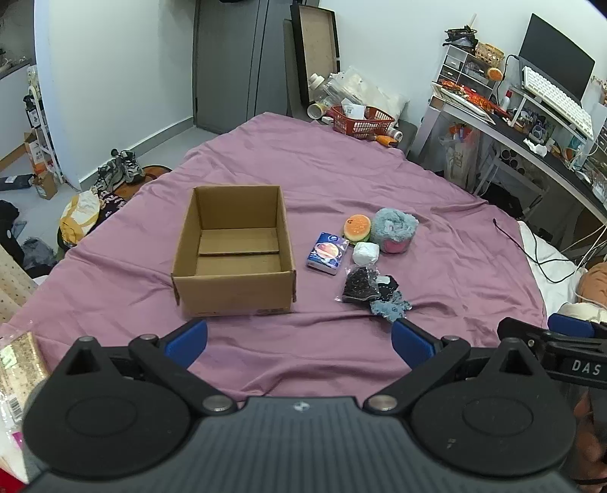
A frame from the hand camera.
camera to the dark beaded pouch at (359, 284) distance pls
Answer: Roughly 40.9 centimetres
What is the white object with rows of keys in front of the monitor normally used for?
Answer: typing on a computer
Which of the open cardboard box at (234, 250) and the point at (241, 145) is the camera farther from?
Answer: The point at (241, 145)
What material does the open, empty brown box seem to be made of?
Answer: cardboard
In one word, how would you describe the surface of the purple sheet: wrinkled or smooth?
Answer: wrinkled
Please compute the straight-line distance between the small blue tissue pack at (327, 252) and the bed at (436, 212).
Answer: Roughly 33.0 centimetres
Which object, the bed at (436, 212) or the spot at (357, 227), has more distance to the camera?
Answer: The bed
